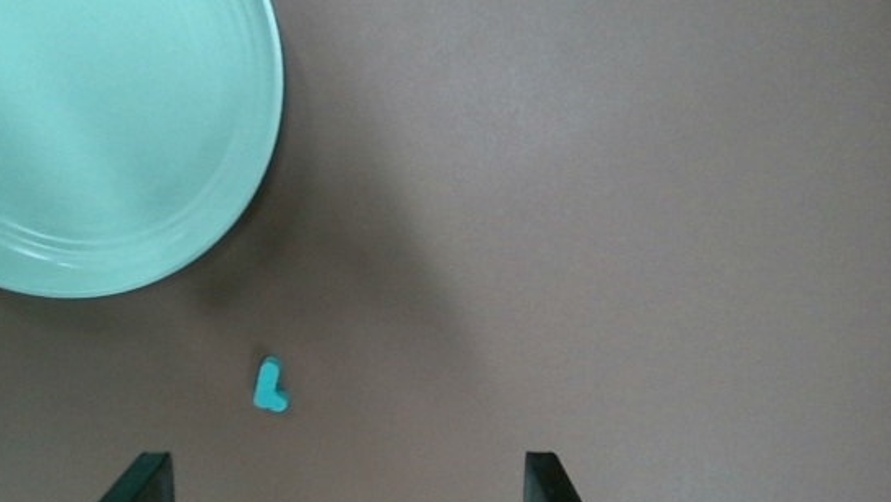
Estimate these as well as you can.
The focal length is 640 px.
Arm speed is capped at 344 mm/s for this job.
### By how much, and which way, is the pale green plate at pixel <58, 59> off to the side of the gripper? I need it in centimeters.
Maybe 14.0 centimetres to the left.

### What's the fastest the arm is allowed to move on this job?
The arm may move at up to 344 mm/s.

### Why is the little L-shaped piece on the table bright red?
It isn't red; it's turquoise blue.

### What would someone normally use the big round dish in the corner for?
Serving or holding food

### Along the approach direction, how far must the gripper still advance to reach the pale green plate at pixel <58, 59>? I need it in centimeters.
13.2 centimetres more.

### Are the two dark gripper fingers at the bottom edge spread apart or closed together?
The gripper fingers are spread wide apart.

